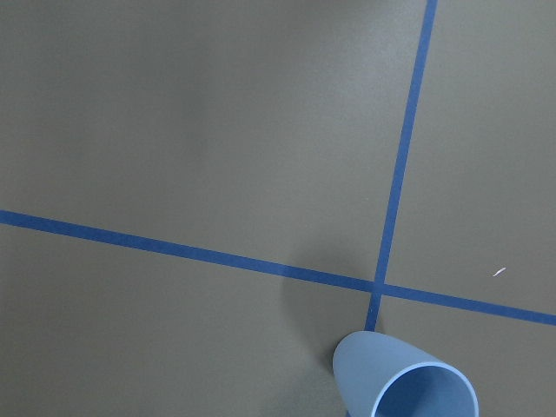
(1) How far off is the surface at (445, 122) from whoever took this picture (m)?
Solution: 0.371 m
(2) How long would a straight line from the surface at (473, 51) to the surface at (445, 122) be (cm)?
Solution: 7.3 cm
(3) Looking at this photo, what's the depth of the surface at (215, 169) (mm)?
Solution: 333 mm
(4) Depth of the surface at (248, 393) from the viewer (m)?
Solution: 0.342 m
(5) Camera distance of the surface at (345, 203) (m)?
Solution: 0.355 m
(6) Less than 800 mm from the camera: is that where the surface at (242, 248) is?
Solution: yes
